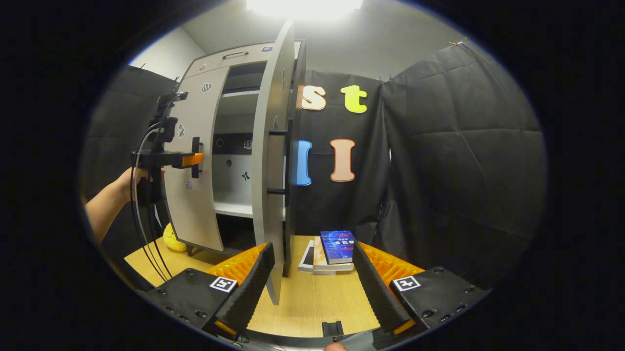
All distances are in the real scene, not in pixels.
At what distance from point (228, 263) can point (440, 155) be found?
0.765 meters

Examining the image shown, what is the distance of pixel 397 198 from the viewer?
807mm

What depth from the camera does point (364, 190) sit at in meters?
0.923

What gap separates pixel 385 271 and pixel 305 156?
820mm

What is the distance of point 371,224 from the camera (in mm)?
940

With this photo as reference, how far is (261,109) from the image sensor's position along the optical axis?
0.171m

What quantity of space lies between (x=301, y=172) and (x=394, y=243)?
2.454ft

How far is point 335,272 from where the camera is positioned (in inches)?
20.60

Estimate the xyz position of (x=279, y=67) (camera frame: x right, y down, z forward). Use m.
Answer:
(-0.054, -0.202, 0.183)

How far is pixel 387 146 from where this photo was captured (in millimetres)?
851

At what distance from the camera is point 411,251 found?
0.641 meters

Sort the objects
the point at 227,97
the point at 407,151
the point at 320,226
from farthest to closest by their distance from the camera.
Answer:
1. the point at 320,226
2. the point at 407,151
3. the point at 227,97

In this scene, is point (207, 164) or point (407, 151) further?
point (407, 151)

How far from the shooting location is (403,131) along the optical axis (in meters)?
0.703

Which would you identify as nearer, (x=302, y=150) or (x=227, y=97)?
(x=227, y=97)

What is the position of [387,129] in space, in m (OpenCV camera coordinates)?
(0.453, -0.344, 0.829)

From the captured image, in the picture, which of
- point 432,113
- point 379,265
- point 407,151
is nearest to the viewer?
point 379,265

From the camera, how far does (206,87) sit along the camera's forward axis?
261 mm

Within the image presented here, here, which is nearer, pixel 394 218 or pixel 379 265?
pixel 379 265

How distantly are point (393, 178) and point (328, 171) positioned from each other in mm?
392

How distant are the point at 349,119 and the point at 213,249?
38.21 inches

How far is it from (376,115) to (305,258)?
987 mm

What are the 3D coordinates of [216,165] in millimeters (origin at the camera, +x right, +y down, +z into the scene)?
(-453, -71, 629)
